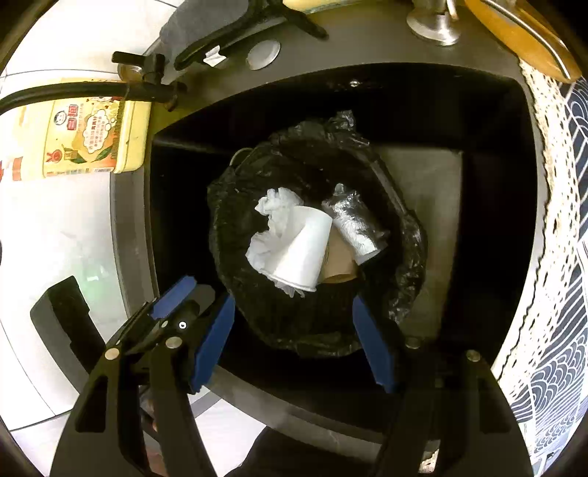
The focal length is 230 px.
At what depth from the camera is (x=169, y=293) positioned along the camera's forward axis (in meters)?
0.198

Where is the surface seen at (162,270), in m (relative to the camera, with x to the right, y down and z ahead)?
(-0.194, 0.041, 0.299)

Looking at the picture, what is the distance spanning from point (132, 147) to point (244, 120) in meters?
0.171

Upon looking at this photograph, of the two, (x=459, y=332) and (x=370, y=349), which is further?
(x=459, y=332)

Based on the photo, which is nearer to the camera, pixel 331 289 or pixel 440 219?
pixel 440 219

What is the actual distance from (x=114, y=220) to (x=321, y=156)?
33.4 cm

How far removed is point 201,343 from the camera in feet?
0.253

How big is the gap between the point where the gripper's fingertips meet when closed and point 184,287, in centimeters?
13.4

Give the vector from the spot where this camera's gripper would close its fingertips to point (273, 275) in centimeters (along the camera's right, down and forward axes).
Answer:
(-2.1, -0.1, 11.7)

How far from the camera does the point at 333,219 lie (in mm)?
277

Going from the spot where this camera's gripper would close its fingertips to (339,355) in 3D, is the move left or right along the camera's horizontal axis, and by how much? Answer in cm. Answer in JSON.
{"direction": "right", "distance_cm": 4.9}

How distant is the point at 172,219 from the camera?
305mm

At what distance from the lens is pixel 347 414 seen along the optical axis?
0.567 ft

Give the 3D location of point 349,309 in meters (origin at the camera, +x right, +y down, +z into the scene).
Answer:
(0.076, 0.087, 0.282)

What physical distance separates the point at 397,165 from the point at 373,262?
137mm

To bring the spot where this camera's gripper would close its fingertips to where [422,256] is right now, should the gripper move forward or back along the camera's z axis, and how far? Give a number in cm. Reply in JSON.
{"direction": "forward", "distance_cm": 3.1}

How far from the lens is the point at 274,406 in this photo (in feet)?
0.686

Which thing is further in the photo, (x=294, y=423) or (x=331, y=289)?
(x=331, y=289)

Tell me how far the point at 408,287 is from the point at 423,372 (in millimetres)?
118

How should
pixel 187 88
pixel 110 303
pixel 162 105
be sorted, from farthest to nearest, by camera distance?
pixel 110 303, pixel 162 105, pixel 187 88

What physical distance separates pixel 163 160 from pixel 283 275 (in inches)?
9.36

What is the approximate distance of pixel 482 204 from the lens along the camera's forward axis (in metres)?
0.202

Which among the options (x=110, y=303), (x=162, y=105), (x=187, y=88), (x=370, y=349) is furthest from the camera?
(x=110, y=303)

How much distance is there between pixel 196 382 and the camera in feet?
0.209

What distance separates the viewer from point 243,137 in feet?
0.946

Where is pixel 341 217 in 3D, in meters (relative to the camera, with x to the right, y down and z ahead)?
(0.061, -0.033, 0.270)

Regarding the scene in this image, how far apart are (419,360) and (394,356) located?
0.43 inches
